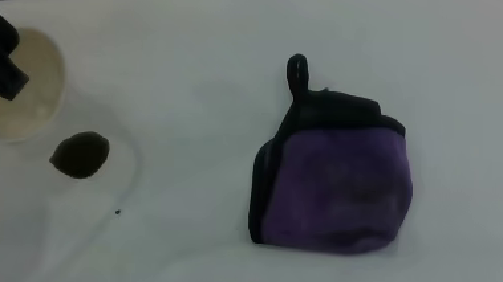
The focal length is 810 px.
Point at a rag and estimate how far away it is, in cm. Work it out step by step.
Position in the image: (339, 187)
Opposite edges: (265, 144), (412, 193)
Size in pixels = √((412 − 265)² + (193 − 144)²) = 155 px
True size ≈ 11.3 cm
Depth = focal length × true size / size in pixels = 810 × 11.3 / 155 = 59.1 cm
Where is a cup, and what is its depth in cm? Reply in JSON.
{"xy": [39, 101], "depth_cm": 61.3}
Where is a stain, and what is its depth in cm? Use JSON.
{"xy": [82, 154], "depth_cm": 61.9}
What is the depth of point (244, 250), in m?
0.561
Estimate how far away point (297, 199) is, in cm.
55.9
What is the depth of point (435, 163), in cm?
58.6
